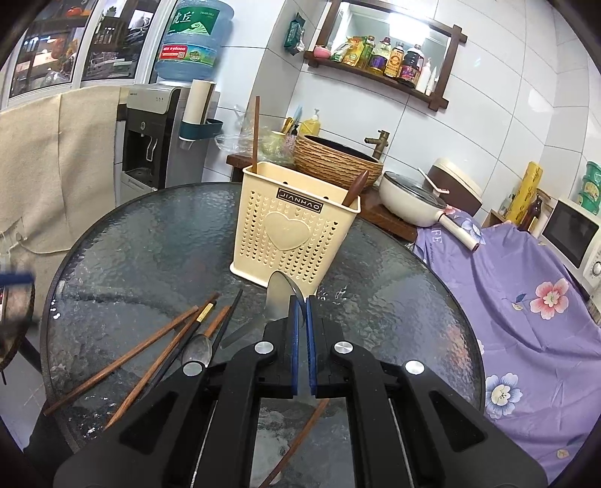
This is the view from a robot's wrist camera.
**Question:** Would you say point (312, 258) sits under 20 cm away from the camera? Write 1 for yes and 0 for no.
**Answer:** 0

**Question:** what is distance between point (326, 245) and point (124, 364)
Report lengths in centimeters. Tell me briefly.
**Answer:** Just about 27.1 cm.

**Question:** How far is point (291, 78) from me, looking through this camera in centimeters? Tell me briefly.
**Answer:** Looks like 99.0 cm.

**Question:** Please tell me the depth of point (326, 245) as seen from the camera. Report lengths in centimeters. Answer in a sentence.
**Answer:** It's about 27.6 cm away.

